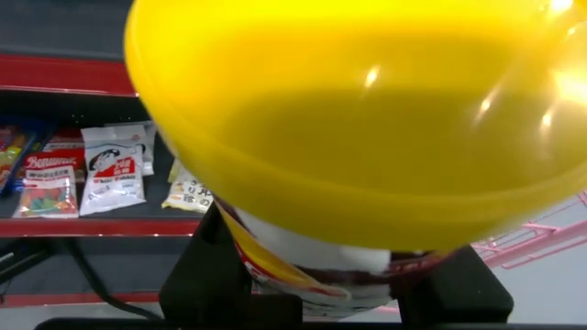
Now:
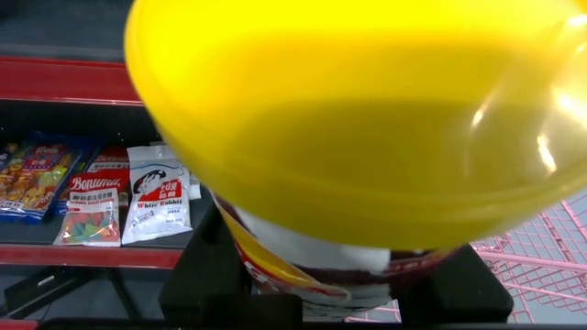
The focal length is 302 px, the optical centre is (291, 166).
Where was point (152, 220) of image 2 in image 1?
[108, 194]
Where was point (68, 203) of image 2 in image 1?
[24, 181]
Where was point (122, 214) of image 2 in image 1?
[79, 189]
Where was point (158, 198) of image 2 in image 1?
[113, 174]
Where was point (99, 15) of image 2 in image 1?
[47, 14]
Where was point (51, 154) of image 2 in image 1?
[4, 135]
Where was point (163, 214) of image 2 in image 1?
[118, 189]
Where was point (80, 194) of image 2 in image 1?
[36, 172]
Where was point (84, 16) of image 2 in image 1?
[33, 14]
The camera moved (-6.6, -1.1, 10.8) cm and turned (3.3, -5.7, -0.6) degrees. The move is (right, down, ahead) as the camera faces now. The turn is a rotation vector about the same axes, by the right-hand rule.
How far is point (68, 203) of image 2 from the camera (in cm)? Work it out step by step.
Match in image 1: (24, 181)
Lens distortion: small
Corrected for the turn = (24, 181) rotated by (-3.3, 5.7, 0.6) degrees = (72, 194)
Shift in y = 194 − 203 = -9 px, too small to triangulate
Depth ≈ 62.0 cm
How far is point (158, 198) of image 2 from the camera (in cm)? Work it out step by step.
Match in image 1: (113, 174)
Lens distortion: small
Corrected for the turn = (113, 174) rotated by (-3.3, 5.7, 0.6) degrees = (151, 189)
Shift in y = 189 − 198 = -9 px, too small to triangulate
Depth ≈ 62.7 cm
